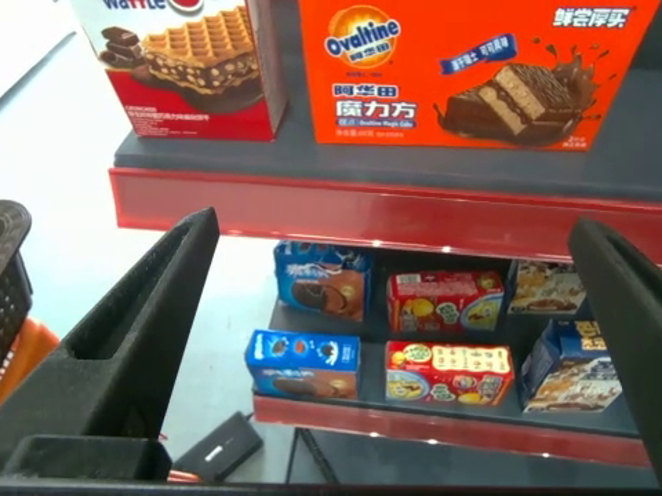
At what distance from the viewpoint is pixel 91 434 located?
0.069 meters

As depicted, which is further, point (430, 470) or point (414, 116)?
point (430, 470)

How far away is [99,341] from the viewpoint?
87 millimetres

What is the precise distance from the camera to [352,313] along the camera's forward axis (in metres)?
0.582

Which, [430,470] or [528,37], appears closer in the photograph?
[528,37]

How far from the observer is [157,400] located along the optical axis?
94mm

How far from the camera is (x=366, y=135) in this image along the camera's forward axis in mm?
262

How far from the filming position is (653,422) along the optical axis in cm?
8.7

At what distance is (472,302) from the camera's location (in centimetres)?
53.0

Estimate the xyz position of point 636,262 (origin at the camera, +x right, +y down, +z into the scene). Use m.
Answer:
(0.072, 0.003, 0.102)

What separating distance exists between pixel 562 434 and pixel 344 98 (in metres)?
0.459

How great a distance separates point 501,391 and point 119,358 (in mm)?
484

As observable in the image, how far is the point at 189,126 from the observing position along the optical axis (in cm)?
26.4

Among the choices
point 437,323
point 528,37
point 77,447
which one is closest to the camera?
point 77,447

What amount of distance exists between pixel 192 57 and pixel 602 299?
21.0 cm

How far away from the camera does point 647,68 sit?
0.293 metres

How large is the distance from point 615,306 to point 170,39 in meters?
0.219

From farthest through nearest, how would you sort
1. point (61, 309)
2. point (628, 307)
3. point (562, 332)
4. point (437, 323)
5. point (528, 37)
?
point (61, 309), point (437, 323), point (562, 332), point (528, 37), point (628, 307)

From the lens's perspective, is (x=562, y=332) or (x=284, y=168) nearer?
(x=284, y=168)

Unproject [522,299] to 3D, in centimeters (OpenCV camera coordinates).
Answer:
(24.5, 6.6, 56.2)

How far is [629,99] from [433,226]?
0.513 feet

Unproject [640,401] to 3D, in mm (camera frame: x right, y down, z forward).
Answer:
(66, 33, 91)

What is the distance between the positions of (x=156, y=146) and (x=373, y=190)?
13.0 cm
